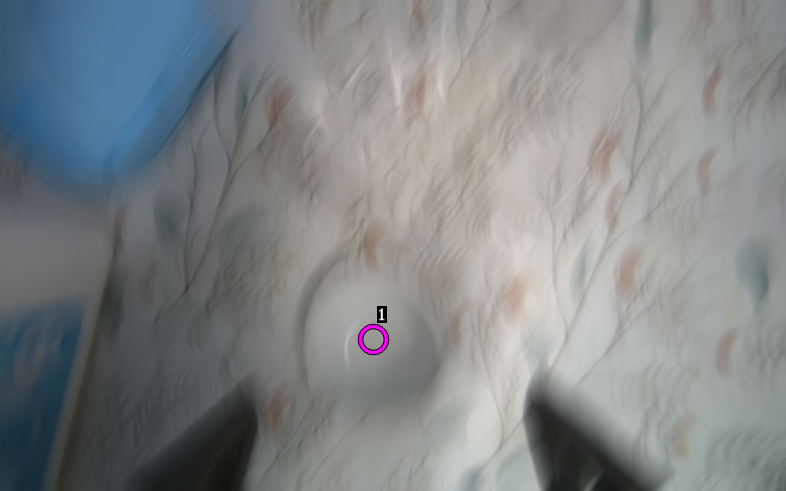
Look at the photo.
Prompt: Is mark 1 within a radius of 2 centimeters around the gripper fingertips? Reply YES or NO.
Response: NO

